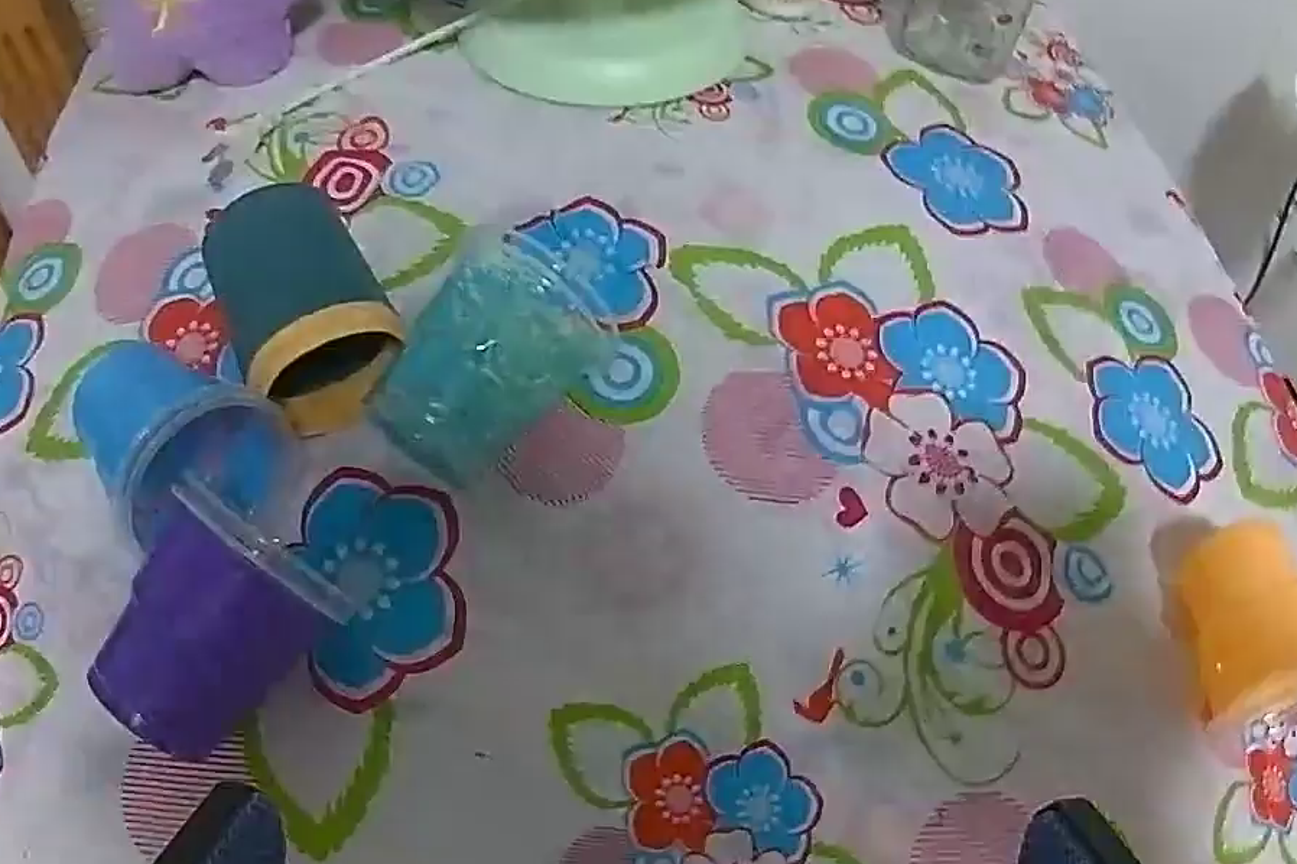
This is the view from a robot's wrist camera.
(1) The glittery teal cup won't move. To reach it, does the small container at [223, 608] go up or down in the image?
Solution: up
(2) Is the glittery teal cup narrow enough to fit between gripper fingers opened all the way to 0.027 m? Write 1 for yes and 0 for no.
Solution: 0
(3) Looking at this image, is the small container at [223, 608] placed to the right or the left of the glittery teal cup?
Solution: left
